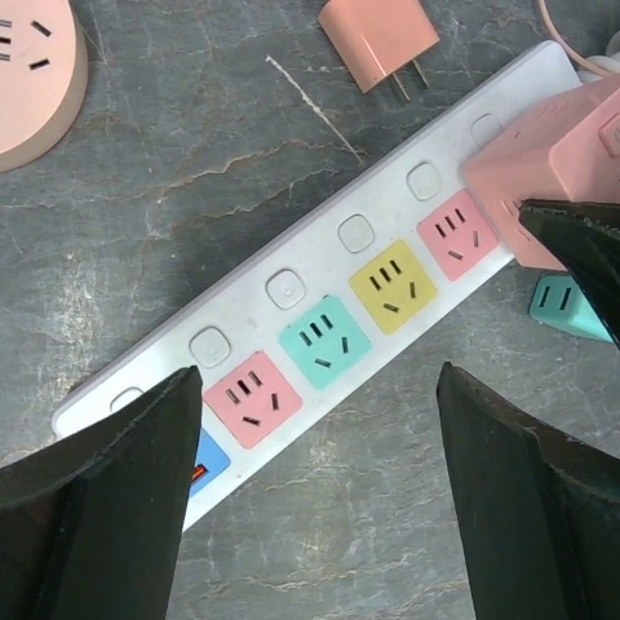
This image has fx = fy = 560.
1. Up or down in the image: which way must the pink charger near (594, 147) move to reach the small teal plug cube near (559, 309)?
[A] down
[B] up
[A] down
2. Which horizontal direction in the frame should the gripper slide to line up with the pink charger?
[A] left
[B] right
[B] right
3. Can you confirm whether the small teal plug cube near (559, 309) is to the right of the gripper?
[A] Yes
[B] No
[A] Yes
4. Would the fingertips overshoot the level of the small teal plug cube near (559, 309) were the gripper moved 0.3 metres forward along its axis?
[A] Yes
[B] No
[A] Yes
